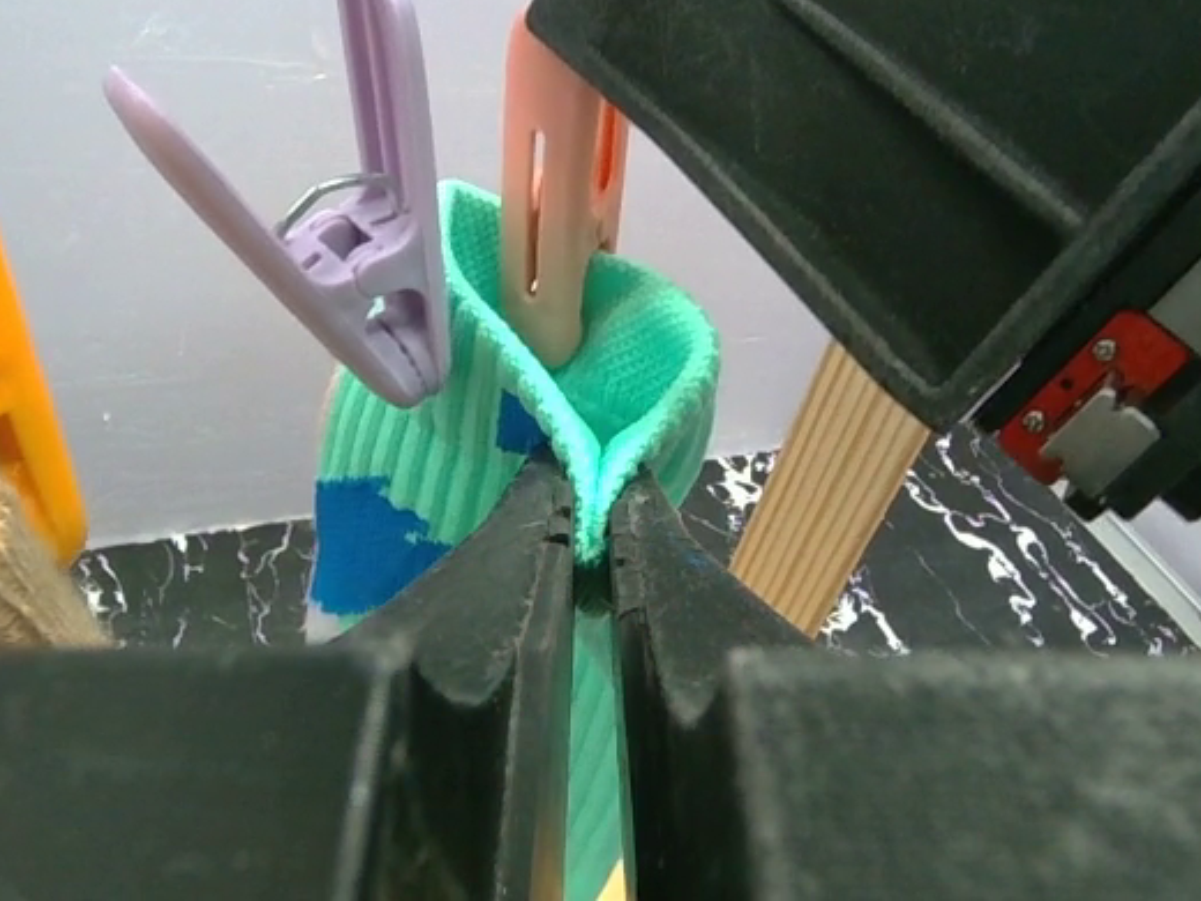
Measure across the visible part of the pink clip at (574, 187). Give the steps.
True size ≈ 1.9 cm
Edge pixels: (501, 185), (621, 189)
Apparent size = √((621 - 501)² + (189 - 185)²) = 120 px
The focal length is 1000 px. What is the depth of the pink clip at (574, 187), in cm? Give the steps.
Depth = focal length × true size / apparent size = 1000 × 1.9 / 120 = 15.8 cm
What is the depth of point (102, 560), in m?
0.559
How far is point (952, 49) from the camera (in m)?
0.104
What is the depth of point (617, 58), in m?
0.129
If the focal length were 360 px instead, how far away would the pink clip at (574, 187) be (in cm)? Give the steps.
Depth = focal length × true size / apparent size = 360 × 1.9 / 120 = 5.7 cm
